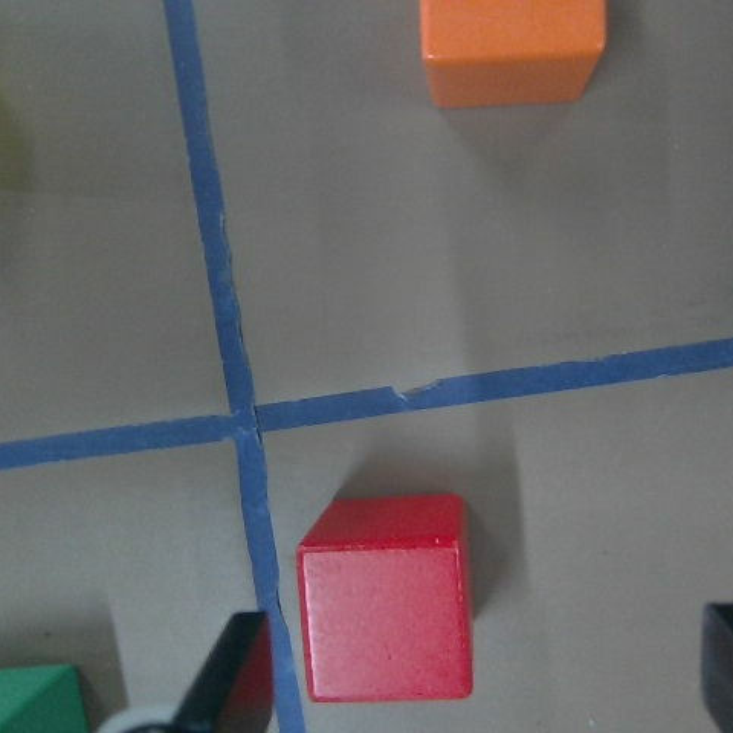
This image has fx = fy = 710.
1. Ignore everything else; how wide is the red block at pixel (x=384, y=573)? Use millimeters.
roughly 49 millimeters
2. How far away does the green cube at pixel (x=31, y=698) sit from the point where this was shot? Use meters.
Somewhere near 0.241 meters.
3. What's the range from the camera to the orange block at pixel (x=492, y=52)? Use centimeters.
It's 19.1 centimeters away.
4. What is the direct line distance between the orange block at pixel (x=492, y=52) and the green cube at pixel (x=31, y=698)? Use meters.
approx 0.257 meters
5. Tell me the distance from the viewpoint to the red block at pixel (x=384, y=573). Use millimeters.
206 millimeters from the camera.
